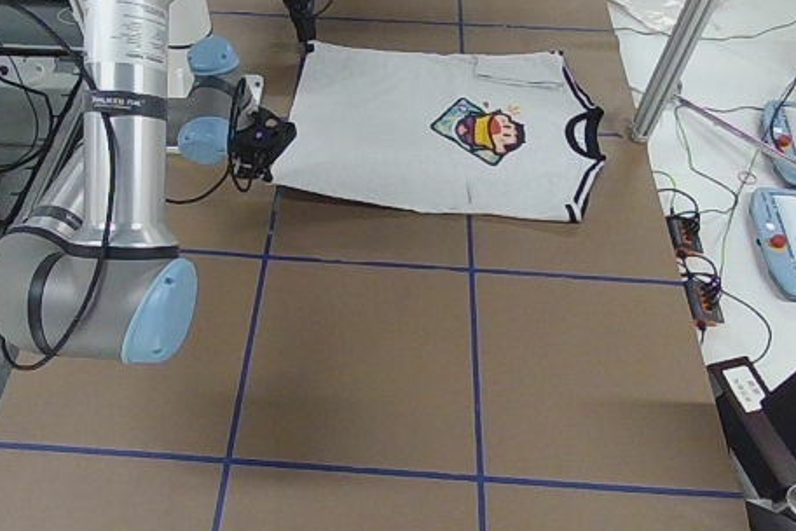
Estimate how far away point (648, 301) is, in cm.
119.3
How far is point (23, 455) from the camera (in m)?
1.027
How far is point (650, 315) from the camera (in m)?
1.182
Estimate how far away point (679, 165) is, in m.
1.547
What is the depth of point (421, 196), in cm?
134.4
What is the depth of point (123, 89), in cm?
65.4
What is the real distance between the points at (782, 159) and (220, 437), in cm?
139.3
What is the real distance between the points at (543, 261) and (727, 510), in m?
0.513
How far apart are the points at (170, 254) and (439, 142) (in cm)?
88.2
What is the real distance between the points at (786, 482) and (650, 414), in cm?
23.9
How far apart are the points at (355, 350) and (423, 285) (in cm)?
19.0
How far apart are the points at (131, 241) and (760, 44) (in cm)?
191.5
